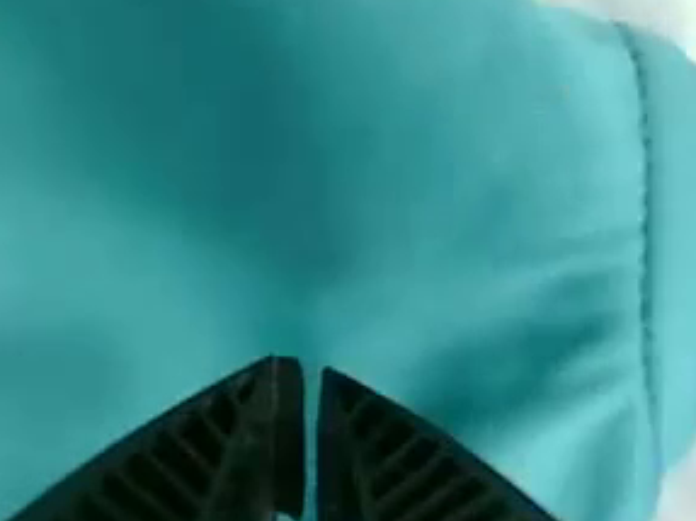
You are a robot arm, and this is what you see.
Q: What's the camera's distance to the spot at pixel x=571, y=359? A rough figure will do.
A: 15 cm
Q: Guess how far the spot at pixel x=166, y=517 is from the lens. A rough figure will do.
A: 10 cm
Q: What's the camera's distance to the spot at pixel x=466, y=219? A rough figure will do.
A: 15 cm
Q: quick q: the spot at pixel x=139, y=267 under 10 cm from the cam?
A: No
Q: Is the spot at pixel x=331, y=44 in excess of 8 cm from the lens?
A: Yes
